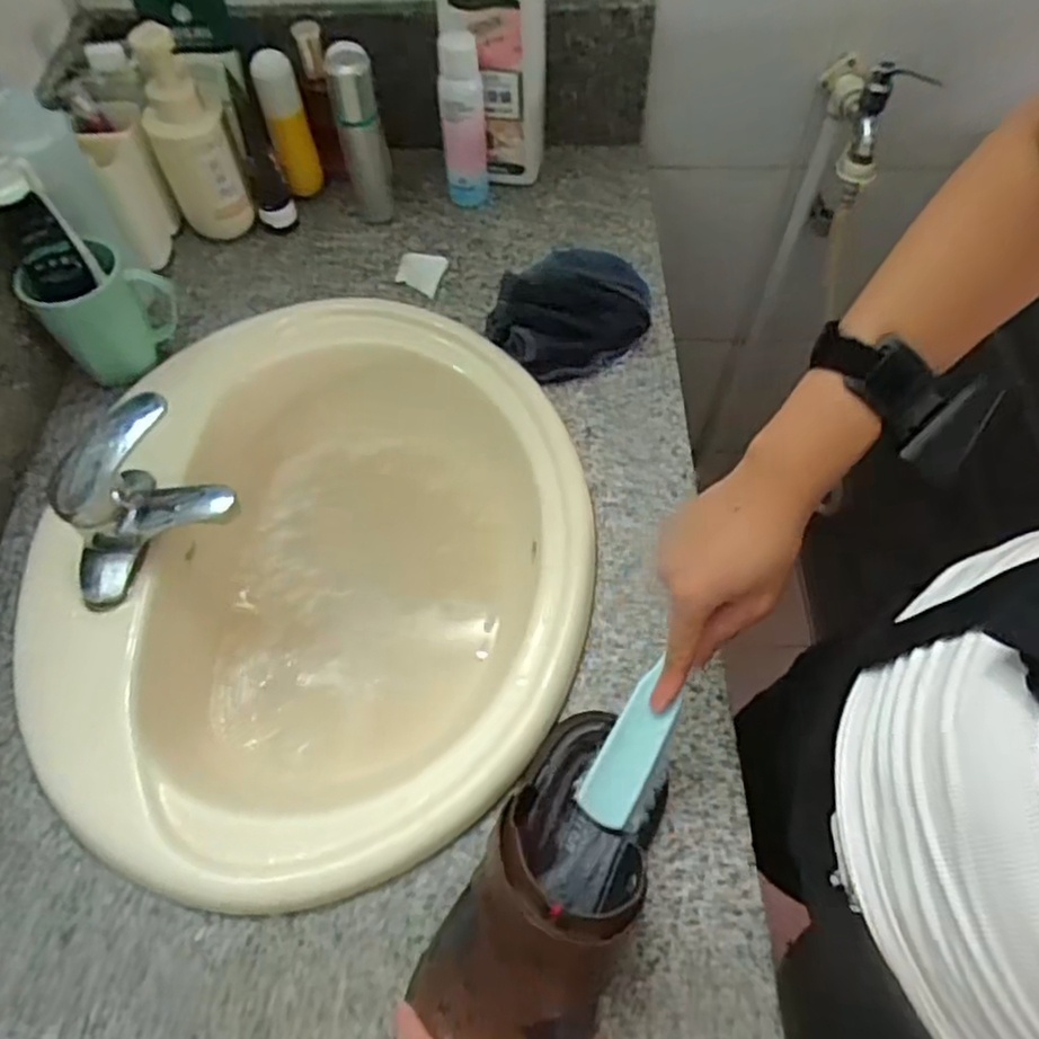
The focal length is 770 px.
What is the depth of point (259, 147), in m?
0.773
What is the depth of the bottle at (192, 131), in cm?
75.9
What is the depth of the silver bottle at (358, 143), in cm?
78.0
